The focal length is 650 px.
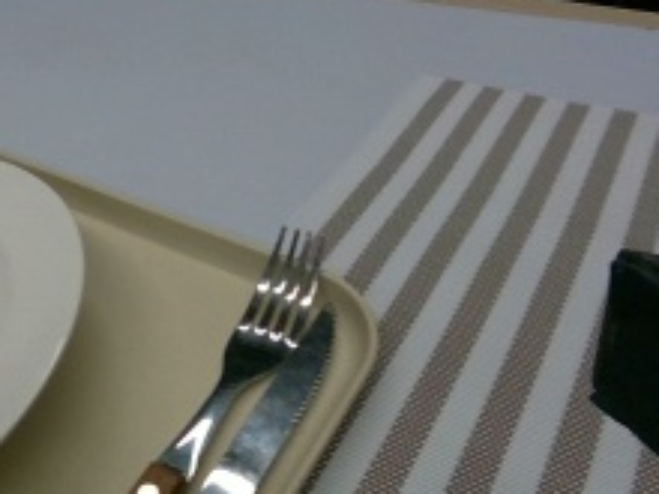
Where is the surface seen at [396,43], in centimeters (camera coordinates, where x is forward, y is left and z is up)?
(44.3, -4.3, 13.6)

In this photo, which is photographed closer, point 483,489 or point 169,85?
point 483,489

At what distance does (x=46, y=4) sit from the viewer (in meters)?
0.508

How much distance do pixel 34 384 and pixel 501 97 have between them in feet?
0.982

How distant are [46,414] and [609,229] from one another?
0.239 m

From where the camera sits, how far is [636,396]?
0.265ft

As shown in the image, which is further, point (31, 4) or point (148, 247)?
point (31, 4)

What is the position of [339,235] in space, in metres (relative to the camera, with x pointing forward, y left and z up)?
(0.293, -0.004, 0.005)

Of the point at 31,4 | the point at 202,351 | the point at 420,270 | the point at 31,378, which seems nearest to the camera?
the point at 31,378

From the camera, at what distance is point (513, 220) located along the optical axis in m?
0.302

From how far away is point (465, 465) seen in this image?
21.1cm

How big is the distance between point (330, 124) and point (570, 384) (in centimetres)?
18.9

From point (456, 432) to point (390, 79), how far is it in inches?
9.64

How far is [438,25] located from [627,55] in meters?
0.117

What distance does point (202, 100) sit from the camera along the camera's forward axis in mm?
387

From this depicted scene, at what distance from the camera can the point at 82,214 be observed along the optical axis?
29.5cm

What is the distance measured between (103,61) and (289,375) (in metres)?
0.302

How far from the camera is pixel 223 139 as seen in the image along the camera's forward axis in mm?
354

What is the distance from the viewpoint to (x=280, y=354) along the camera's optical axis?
233 millimetres

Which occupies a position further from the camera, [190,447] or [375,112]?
[375,112]

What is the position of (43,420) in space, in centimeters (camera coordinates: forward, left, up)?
(21.2, 9.8, -6.0)

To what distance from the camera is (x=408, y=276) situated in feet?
0.897

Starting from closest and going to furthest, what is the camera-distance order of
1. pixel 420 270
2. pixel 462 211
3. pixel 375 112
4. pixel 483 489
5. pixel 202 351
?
1. pixel 483 489
2. pixel 202 351
3. pixel 420 270
4. pixel 462 211
5. pixel 375 112
